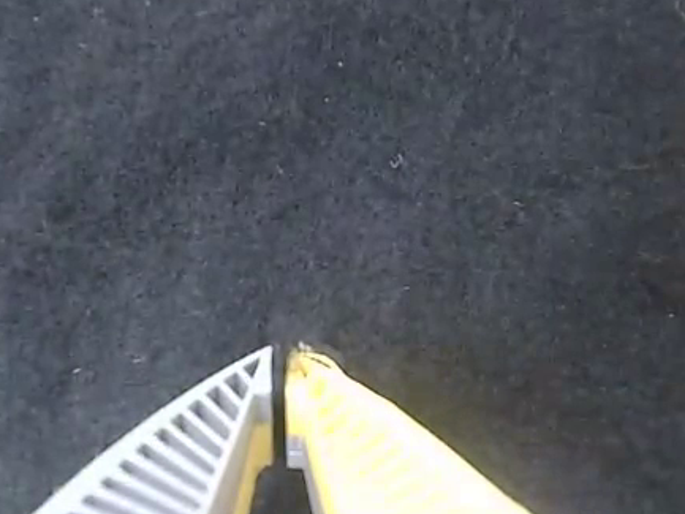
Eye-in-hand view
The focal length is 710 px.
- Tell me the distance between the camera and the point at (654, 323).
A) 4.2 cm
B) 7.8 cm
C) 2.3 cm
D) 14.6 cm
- D)
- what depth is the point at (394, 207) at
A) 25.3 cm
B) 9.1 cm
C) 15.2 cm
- C)
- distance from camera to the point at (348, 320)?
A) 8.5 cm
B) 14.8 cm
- B)
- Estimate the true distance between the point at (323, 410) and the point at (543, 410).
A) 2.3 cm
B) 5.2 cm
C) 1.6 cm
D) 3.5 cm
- B)
